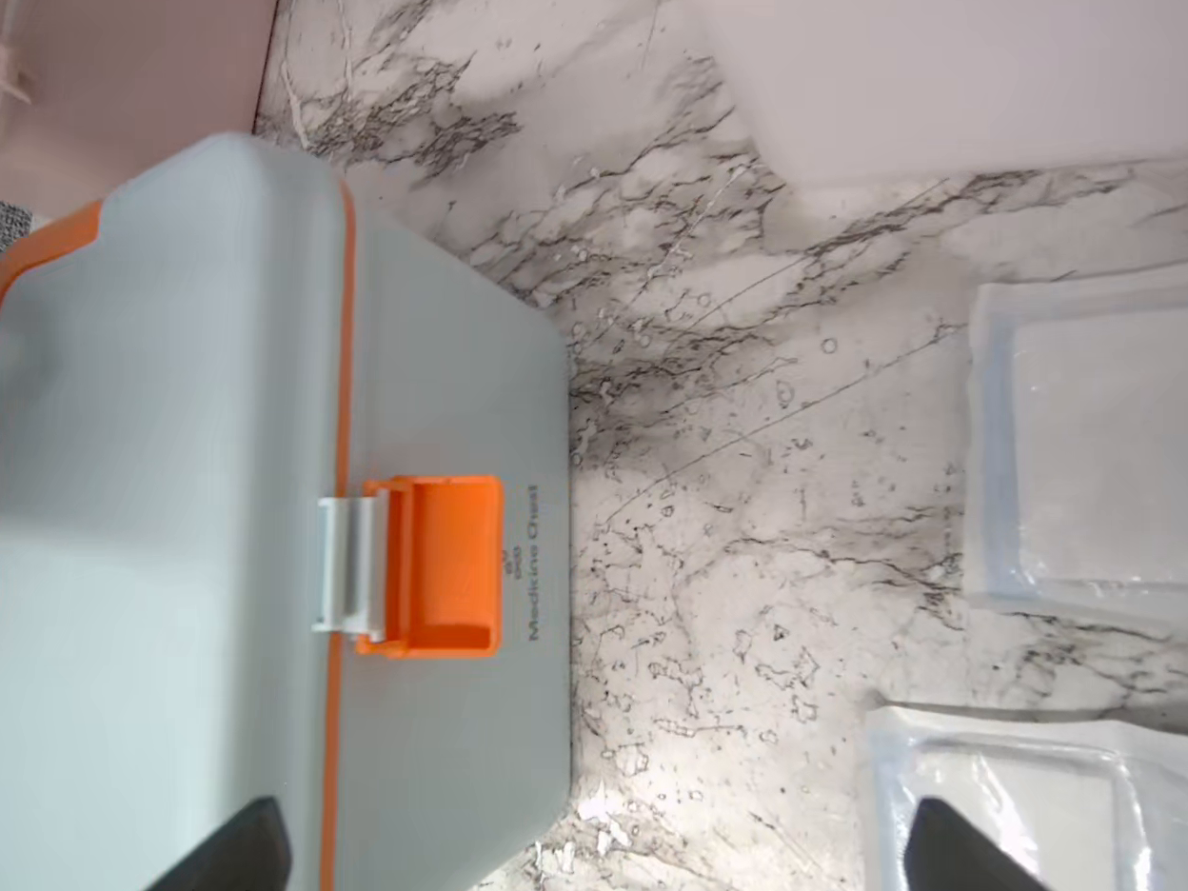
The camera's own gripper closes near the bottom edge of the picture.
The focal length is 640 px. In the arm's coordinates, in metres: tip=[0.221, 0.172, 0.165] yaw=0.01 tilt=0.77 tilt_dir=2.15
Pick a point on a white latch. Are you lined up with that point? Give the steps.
White latch: at (352, 518)
Spot straight below the gripper: (801, 700)
Gap right in the image ≈ -0.085 m
Gap up in the image ≈ 0.052 m
Image right, in the arm's axes = (cos(yaw), sin(yaw)) = (cos(0.01), sin(0.01)) = (1.000, 0.010)
Image up, in the arm's axes = (-sin(yaw), cos(yaw)) = (-0.010, 1.000)
Move = gap right · image right + gap up · image up = -0.085 · (1.000, 0.010) + 0.052 · (-0.010, 1.000) = (-0.086, 0.051) m
Goal = tip + move = (0.221, 0.172) + (-0.086, 0.051) = (0.135, 0.223) m
Length of the move = √((-0.086)² + 0.051²) = 0.100 m
Lined up (within 0.02 m)? 0.100 ≥ 0.02, so no
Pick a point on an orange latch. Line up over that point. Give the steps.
Orange latch: at (442, 510)
Spot straight below the gripper: (801, 700)
Gap right in the image ≈ -0.069 m
Gap up in the image ≈ 0.055 m
Image right, in the arm's axes = (cos(yaw), sin(yaw)) = (cos(0.01), sin(0.01)) = (1.000, 0.010)
Image up, in the arm's axes = (-sin(yaw), cos(yaw)) = (-0.010, 1.000)
Move = gap right · image right + gap up · image up = -0.069 · (1.000, 0.010) + 0.055 · (-0.010, 1.000) = (-0.070, 0.054) m
Goal = tip + move = (0.221, 0.172) + (-0.070, 0.054) = (0.151, 0.226) m
Length of the move = √((-0.070)² + 0.054²) = 0.088 m
Already lined up (within 0.02 m)? 0.088 ≥ 0.02, so no
